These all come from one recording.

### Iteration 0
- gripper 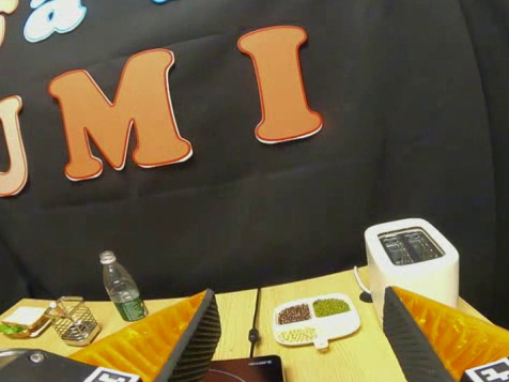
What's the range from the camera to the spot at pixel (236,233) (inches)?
34.1 inches


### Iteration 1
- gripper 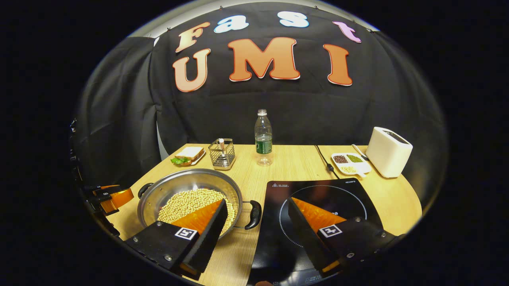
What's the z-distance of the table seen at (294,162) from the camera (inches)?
19.7 inches

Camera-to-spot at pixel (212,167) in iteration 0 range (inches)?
32.9 inches

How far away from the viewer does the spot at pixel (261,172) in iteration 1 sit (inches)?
18.1 inches

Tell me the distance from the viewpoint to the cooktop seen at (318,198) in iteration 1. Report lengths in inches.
9.8 inches

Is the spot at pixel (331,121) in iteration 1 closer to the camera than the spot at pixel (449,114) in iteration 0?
Yes

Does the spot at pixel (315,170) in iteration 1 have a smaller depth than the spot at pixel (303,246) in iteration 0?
Yes

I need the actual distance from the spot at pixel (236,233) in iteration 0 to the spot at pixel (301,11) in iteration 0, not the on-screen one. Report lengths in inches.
26.1 inches

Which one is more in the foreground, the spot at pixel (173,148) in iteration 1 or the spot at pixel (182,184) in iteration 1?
The spot at pixel (182,184) in iteration 1

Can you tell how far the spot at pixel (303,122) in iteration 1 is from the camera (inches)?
25.5 inches

